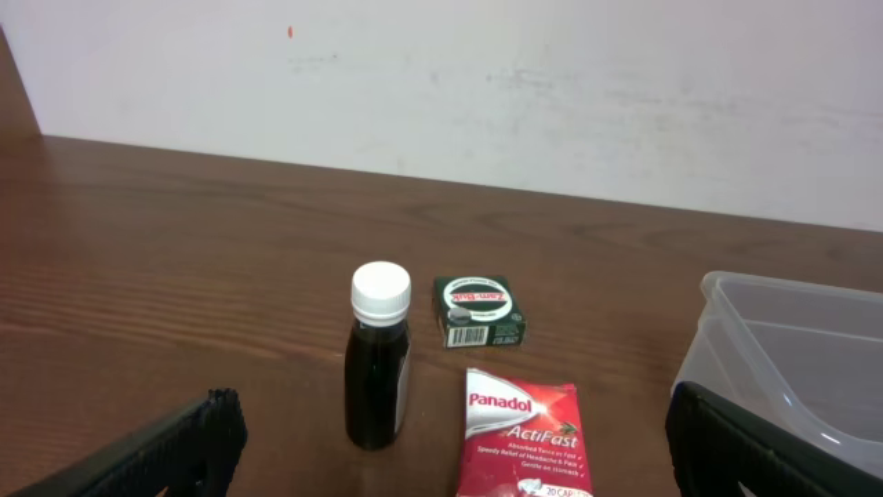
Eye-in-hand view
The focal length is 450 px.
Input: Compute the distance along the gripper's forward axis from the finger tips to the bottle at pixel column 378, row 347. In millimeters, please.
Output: 112
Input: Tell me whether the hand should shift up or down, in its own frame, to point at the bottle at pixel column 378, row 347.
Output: down
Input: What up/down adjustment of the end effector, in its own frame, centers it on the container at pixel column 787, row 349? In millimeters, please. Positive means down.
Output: 128
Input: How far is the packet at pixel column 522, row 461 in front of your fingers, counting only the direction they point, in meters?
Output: 0.090
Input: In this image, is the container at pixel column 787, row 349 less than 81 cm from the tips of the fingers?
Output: yes
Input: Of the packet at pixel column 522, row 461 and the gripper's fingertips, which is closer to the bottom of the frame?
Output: the packet at pixel column 522, row 461
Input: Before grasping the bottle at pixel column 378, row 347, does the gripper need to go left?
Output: yes
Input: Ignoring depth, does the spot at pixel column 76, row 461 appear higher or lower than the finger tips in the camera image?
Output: lower
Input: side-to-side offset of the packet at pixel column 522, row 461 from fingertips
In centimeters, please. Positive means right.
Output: 4.1
